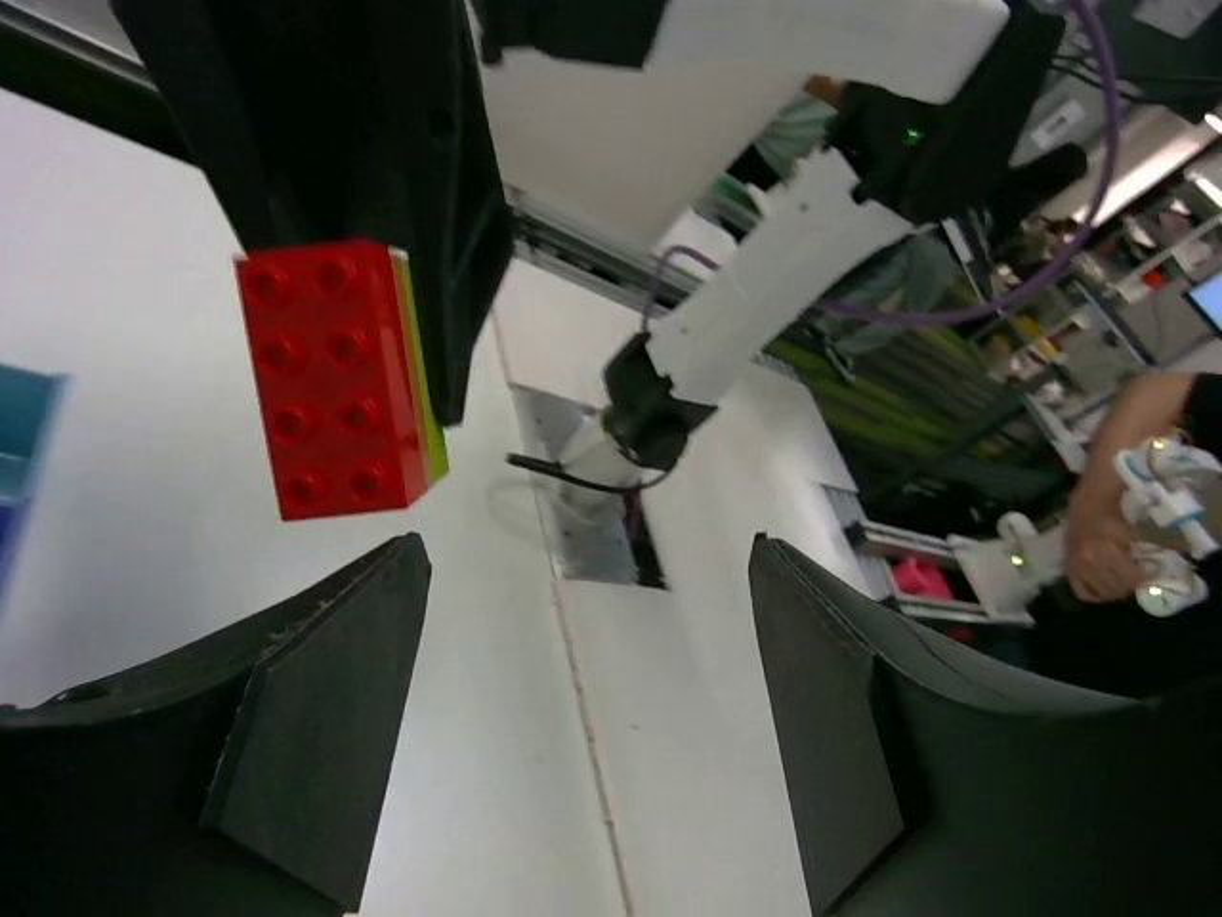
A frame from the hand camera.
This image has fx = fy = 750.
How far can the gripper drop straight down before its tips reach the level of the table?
The tips are 32.4 centimetres up.
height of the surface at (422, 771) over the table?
Its height is 0.0 centimetres.
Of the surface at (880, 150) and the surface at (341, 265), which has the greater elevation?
It's the surface at (880, 150).
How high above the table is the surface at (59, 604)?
It's 0.0 centimetres up.
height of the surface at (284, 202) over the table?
It's 28.6 centimetres up.
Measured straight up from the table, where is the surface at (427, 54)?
Its height is 34.1 centimetres.
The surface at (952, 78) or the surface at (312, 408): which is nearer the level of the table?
The surface at (312, 408) is lower.
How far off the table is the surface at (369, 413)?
Its height is 29.4 centimetres.
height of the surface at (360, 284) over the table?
It's 31.0 centimetres up.
